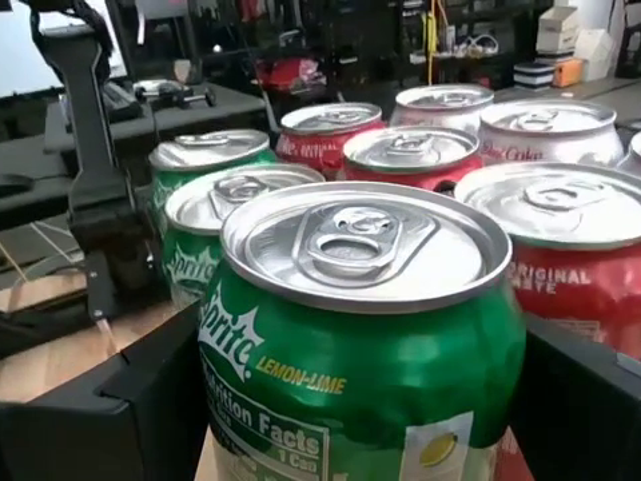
(1) Estimate how far the surface at (620, 74) lies from the surface at (218, 50) in the physical scene. (Unit: inches)
Solution: 152.6 in.
(2) Checking: how far is the surface at (217, 372) from the surface at (223, 161), in inches?
Solution: 4.9 in.
(3) Please give distance of the surface at (23, 88) from the surface at (520, 202). (Unit: inches)
Solution: 121.8 in.
(4) From this vantage point, how far off is the surface at (217, 372), in inches?
Solution: 2.9 in.
